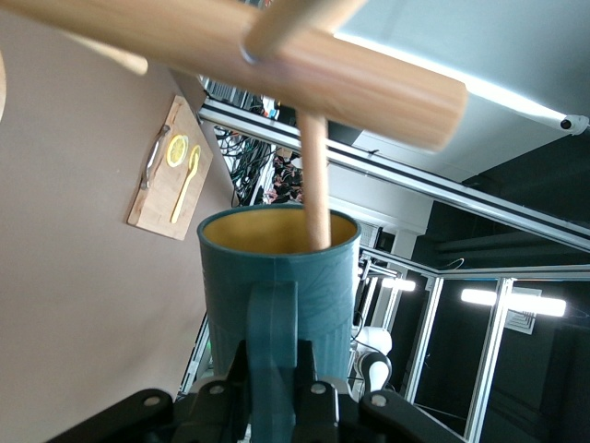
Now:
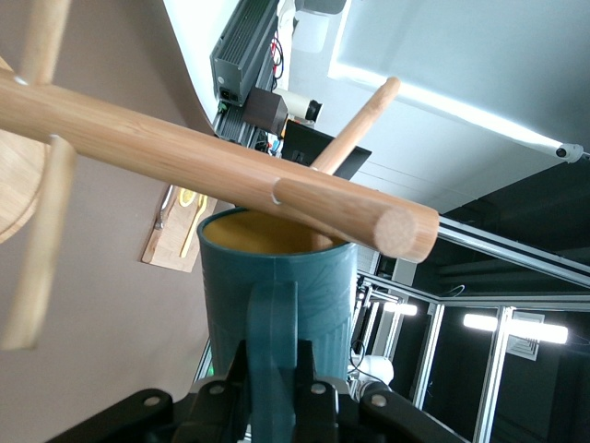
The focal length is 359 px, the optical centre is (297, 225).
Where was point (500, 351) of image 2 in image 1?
[498, 324]
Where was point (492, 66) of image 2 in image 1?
[497, 33]
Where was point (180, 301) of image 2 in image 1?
[173, 271]
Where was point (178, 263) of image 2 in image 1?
[168, 229]
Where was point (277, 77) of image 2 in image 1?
hidden
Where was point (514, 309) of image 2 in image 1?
[515, 281]
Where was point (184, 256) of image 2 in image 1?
[175, 221]
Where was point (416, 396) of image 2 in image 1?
[413, 367]
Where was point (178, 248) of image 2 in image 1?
[168, 212]
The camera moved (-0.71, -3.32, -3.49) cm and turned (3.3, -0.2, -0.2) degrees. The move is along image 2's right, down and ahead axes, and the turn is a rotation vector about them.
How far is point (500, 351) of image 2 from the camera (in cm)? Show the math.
Match in image 1: (498, 324)
Lens distortion: small
Without the rotation = (498, 324) rotated by (-3.3, 0.2, 0.2) degrees = (503, 348)
Parallax in x = 503 − 500 = 3 px, too small to triangulate
Estimated depth ≈ 135.8 cm
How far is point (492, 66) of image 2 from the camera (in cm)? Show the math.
Match in image 1: (497, 33)
Lens distortion: small
Without the rotation = (497, 33) rotated by (-3.3, 0.2, 0.2) degrees = (494, 59)
Parallax in y = 59 − 66 = -7 px, too small to triangulate
Estimated depth ≈ 264.8 cm
